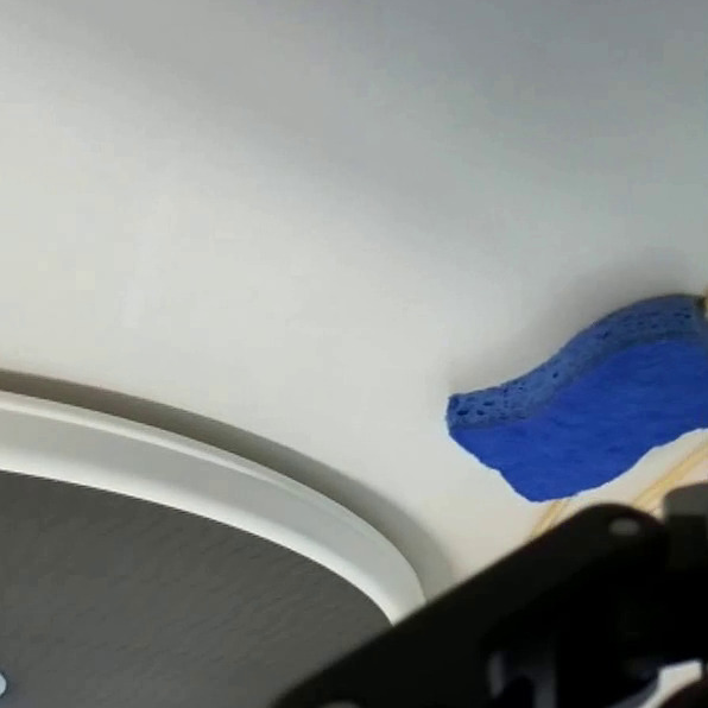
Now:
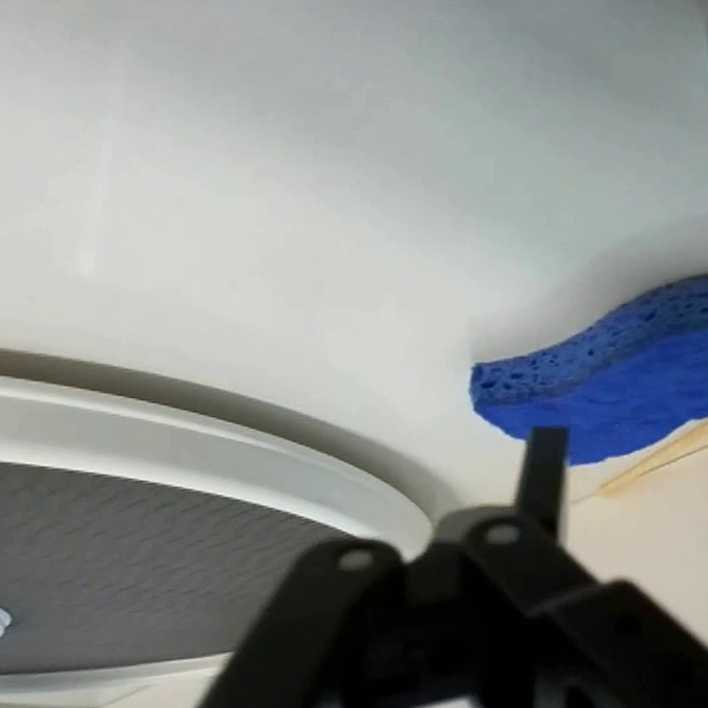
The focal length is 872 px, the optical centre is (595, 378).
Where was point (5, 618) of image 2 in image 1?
[0, 682]
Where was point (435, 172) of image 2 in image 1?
[406, 191]
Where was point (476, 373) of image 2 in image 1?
[453, 403]
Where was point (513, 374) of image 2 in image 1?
[486, 402]
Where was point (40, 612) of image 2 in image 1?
[35, 677]
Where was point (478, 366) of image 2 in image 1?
[454, 396]
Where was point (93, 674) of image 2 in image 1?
out of view
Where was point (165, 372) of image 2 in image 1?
[168, 400]
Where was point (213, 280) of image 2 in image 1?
[213, 301]
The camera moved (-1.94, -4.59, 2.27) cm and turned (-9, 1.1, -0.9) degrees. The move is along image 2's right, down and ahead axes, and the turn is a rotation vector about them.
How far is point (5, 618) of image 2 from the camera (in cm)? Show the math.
Same point in image 1: (0, 682)
Lens distortion: small
Without the rotation = (0, 682) rotated by (9, -1.1, 0.9) degrees = (-4, 529)
Parallax in y = 529 − 618 = -89 px
Pixels from centre = 529 − 378 = 151 px
Depth = (focal length × move down − pixels from centre × move ahead) ÷ parallax = (872 × (-4.59) − 151 × 2.27) ÷ (-89) = (-4002.48 − 342.77) ÷ (-89) = -4345.25 ÷ (-89) = 48.8 cm
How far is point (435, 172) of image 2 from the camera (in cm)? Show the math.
Same point in image 1: (406, 191)
Lens distortion: small
Without the rotation = (406, 191) rotated by (9, -1.1, 0.9) degrees = (383, 37)
Parallax in y = 37 − 172 = -135 px
Pixels from centre = 37 − 378 = -341 px
Depth = (focal length × move down − pixels from centre × move ahead) ÷ parallax = (872 × (-4.59) − (-341) × 2.27) ÷ (-135) = (-4002.48 − (-774.07)) ÷ (-135) = -3228.41 ÷ (-135) = 23.9 cm
